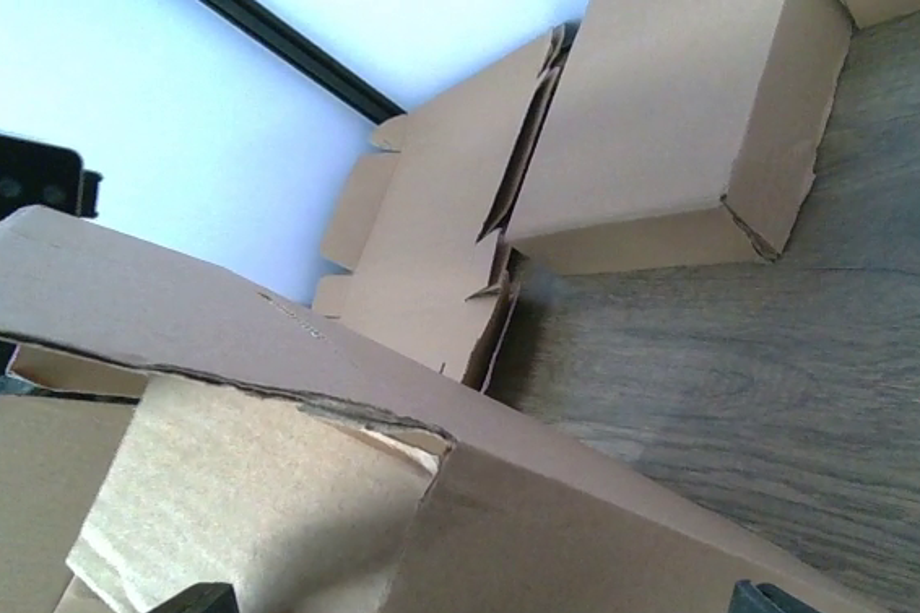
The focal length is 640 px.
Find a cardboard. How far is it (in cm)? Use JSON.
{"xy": [673, 158], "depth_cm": 36.6}
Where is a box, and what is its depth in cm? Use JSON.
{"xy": [478, 600], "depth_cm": 10.3}
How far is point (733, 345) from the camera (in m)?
0.365
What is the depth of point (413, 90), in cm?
82.8
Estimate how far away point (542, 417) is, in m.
0.465
